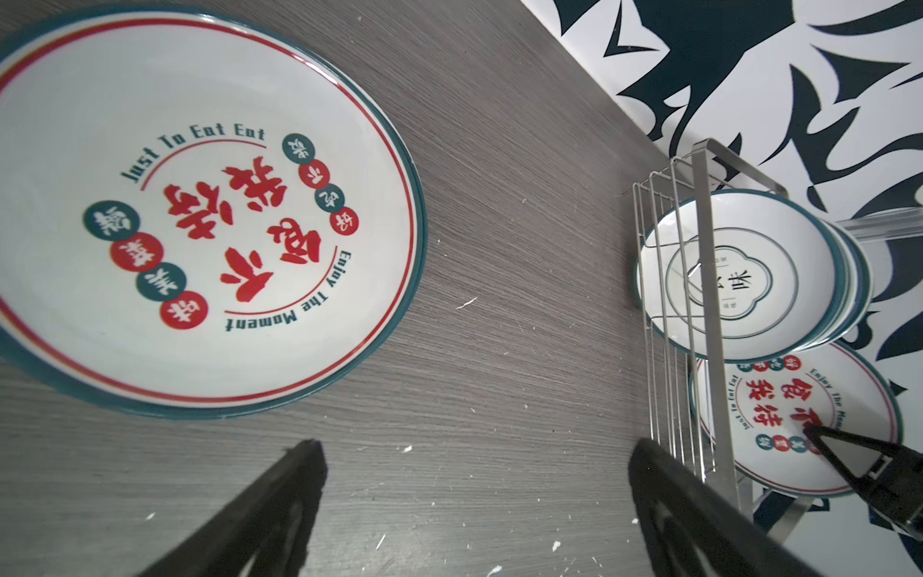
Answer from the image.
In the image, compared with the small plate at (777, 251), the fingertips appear lower.
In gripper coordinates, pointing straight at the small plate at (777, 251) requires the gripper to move down.
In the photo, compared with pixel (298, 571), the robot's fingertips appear higher.
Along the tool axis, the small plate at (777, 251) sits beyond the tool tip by 249 millimetres.
